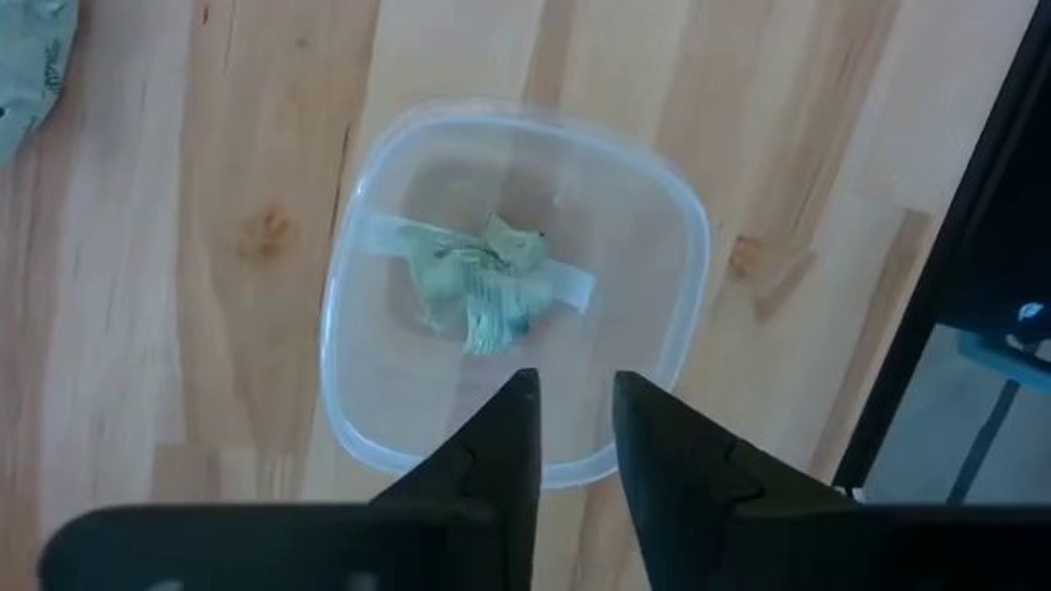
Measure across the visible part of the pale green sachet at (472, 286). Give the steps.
Actual span ≈ 4.2 cm
Edges: (417, 294), (549, 277)
Span in the image = √((549 − 417)² + (294 − 277)²) = 133 px
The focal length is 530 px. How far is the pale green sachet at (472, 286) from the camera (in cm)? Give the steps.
Distance = focal length × actual span ÷ span in the image = 530 × 4.2 ÷ 133 = 16.7 cm
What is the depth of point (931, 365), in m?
0.24
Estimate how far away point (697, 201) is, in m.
0.18
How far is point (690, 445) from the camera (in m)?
0.07
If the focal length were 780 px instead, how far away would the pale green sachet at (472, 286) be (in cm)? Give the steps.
Distance = focal length × actual span ÷ span in the image = 780 × 4.2 ÷ 133 = 24.6 cm
